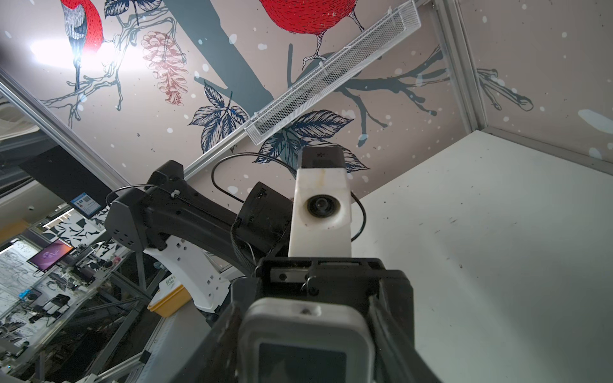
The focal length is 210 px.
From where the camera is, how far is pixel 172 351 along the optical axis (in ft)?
2.187

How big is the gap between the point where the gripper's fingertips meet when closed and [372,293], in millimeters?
48

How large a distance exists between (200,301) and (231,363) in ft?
1.372

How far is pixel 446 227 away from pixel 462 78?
395mm

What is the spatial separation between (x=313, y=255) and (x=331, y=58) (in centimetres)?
51.9

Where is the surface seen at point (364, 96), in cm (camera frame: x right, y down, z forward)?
(16.9, -24.7, 61.8)

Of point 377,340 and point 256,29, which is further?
point 256,29

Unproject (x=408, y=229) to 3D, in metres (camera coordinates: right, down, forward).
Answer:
(0.234, 0.088, 0.488)

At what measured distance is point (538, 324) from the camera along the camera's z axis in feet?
0.881

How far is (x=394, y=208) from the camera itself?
56.2 centimetres

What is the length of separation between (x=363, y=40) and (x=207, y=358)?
60.6 cm

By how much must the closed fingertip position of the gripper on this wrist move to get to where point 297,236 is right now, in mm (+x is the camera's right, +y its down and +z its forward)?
(-5, -20, 51)

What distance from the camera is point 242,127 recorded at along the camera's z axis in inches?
23.96

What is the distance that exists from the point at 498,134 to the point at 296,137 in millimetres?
539

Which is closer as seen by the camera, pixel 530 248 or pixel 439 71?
pixel 530 248

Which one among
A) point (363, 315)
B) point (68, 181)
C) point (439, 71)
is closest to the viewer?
point (363, 315)

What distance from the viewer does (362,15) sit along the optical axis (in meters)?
0.536

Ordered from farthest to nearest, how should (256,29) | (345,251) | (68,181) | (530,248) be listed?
(68,181) > (256,29) > (530,248) > (345,251)

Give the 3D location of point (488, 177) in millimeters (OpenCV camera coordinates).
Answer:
(393, -20, 463)

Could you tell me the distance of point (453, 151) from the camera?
58.7 cm

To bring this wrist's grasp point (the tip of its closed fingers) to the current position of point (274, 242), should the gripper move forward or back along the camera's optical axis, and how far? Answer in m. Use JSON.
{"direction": "forward", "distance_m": 0.146}

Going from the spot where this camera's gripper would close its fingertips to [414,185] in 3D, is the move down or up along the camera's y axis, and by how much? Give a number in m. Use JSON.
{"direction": "up", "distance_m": 0.057}

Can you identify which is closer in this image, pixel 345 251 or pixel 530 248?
pixel 345 251

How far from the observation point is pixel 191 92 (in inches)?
24.00

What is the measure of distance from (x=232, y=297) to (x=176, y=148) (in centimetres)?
68.3

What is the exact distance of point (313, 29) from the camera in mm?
549

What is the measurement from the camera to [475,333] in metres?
0.297
